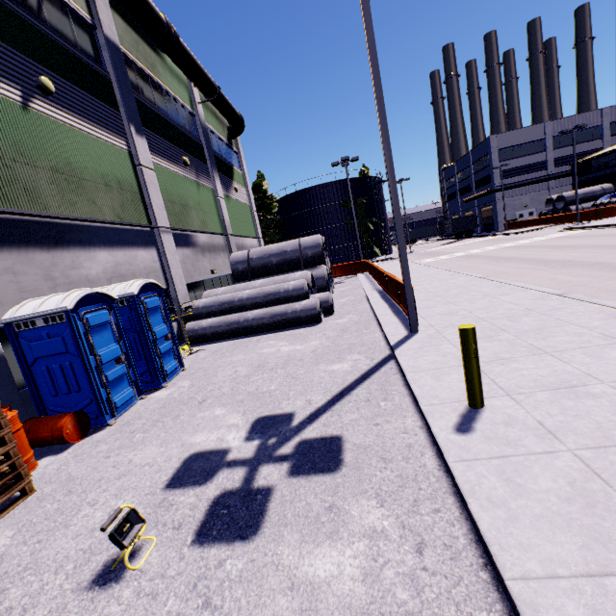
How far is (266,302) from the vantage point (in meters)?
12.8

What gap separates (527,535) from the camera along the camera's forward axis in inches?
98.9

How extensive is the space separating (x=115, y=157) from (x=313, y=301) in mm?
9086

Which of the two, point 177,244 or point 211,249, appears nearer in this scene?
point 177,244

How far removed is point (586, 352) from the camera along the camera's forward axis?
5254 mm

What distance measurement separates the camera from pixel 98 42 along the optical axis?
11711mm

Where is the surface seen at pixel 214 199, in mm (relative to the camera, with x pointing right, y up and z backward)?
(-6075, 7009, -19938)

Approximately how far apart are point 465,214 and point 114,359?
237 ft

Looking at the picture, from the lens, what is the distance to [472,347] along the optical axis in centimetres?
416

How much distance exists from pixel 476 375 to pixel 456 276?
12.6 m

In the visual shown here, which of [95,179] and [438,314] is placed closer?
[438,314]

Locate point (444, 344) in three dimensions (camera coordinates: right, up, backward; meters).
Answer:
(3.08, -0.82, -6.96)

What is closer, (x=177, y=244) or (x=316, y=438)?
(x=316, y=438)

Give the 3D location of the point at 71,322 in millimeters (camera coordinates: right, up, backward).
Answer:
(-4840, -306, -6309)

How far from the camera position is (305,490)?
3689mm

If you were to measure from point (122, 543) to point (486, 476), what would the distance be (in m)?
3.74

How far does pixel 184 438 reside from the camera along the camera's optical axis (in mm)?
5496

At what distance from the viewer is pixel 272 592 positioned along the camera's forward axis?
2.63 m

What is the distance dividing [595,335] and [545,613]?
18.5ft

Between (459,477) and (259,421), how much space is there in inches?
134

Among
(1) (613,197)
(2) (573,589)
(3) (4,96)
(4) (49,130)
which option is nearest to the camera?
(2) (573,589)

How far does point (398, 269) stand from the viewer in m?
23.9

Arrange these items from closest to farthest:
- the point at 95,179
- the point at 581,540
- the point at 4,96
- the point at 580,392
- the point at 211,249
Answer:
the point at 581,540
the point at 580,392
the point at 4,96
the point at 95,179
the point at 211,249
